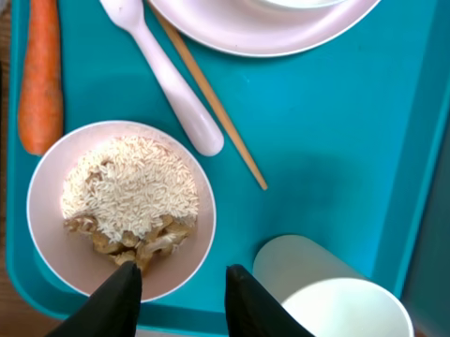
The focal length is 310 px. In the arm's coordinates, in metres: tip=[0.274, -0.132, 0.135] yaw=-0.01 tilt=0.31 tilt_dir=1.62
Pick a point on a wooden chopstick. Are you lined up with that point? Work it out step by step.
Wooden chopstick: pixel (175, 37)
Spot straight below the gripper: (185, 192)
Gap right in the image ≈ -0.008 m
Gap up in the image ≈ 0.108 m
Image right, in the arm's axes = (cos(yaw), sin(yaw)) = (cos(-0.01), sin(-0.01)) = (1.000, -0.010)
Image up, in the arm's axes = (-sin(yaw), cos(yaw)) = (0.010, 1.000)
Move = gap right × image right + gap up × image up = -0.008 × (1.000, -0.010) + 0.108 × (0.010, 1.000) = (-0.007, 0.108) m
Goal = tip + move = (0.274, -0.132) + (-0.007, 0.108) = (0.267, -0.024) m
Length of the move = √((-0.007)² + 0.108²) = 0.108 m
Lined up (within 0.02 m)? 0.108 ≥ 0.02, so no
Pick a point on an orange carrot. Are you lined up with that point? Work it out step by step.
Orange carrot: pixel (42, 103)
Spot straight below the gripper: (185, 192)
Gap right in the image ≈ -0.097 m
Gap up in the image ≈ 0.061 m
Image right, in the arm's axes = (cos(yaw), sin(yaw)) = (cos(-0.01), sin(-0.01)) = (1.000, -0.010)
Image up, in the arm's axes = (-sin(yaw), cos(yaw)) = (0.010, 1.000)
Move = gap right × image right + gap up × image up = -0.097 × (1.000, -0.010) + 0.061 × (0.010, 1.000) = (-0.096, 0.062) m
Goal = tip + move = (0.274, -0.132) + (-0.096, 0.062) = (0.178, -0.070) m
Length of the move = √((-0.096)² + 0.062²) = 0.114 m
Lined up (within 0.02 m)? 0.114 ≥ 0.02, so no
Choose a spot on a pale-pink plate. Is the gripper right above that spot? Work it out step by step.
Pale-pink plate: pixel (244, 27)
Spot straight below the gripper: (185, 192)
Gap right in the image ≈ 0.039 m
Gap up in the image ≈ 0.113 m
Image right, in the arm's axes = (cos(yaw), sin(yaw)) = (cos(-0.01), sin(-0.01)) = (1.000, -0.010)
Image up, in the arm's axes = (-sin(yaw), cos(yaw)) = (0.010, 1.000)
Move = gap right × image right + gap up × image up = 0.039 × (1.000, -0.010) + 0.113 × (0.010, 1.000) = (0.040, 0.113) m
Goal = tip + move = (0.274, -0.132) + (0.040, 0.113) = (0.314, -0.019) m
Length of the move = √(0.040² + 0.113²) = 0.120 m
Lined up (within 0.02 m)? 0.120 ≥ 0.02, so no
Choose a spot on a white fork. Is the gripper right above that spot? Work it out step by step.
White fork: pixel (200, 132)
Spot straight below the gripper: (185, 192)
Gap right in the image ≈ 0.010 m
Gap up in the image ≈ 0.042 m
Image right, in the arm's axes = (cos(yaw), sin(yaw)) = (cos(-0.01), sin(-0.01)) = (1.000, -0.010)
Image up, in the arm's axes = (-sin(yaw), cos(yaw)) = (0.010, 1.000)
Move = gap right × image right + gap up × image up = 0.010 × (1.000, -0.010) + 0.042 × (0.010, 1.000) = (0.010, 0.042) m
Goal = tip + move = (0.274, -0.132) + (0.010, 0.042) = (0.284, -0.090) m
Length of the move = √(0.010² + 0.042²) = 0.043 m
Lined up (within 0.02 m)? 0.043 ≥ 0.02, so no
